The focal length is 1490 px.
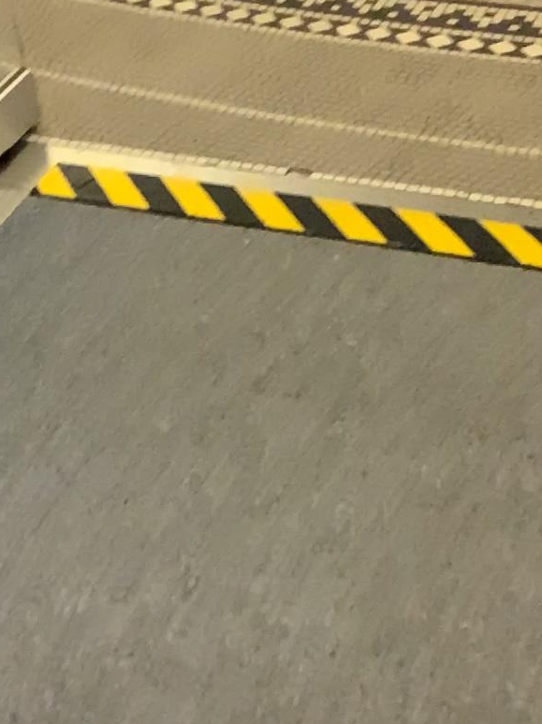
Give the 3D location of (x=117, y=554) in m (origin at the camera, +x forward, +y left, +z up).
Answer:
(1.91, 0.20, -0.25)

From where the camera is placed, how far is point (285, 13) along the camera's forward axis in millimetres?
3028

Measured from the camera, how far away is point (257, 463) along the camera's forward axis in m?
2.01

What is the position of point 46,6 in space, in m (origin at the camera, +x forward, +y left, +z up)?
(3.16, 0.48, 0.76)

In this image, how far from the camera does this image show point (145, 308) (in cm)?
231

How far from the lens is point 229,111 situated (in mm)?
2743

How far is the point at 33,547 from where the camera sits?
193 cm

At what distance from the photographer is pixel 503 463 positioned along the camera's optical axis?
1968 millimetres

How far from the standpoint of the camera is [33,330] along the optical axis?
2.29m

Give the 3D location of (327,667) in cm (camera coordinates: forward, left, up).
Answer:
(174, -7, -35)

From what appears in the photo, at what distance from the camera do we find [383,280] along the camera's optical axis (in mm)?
2312

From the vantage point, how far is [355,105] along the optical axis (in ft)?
8.94
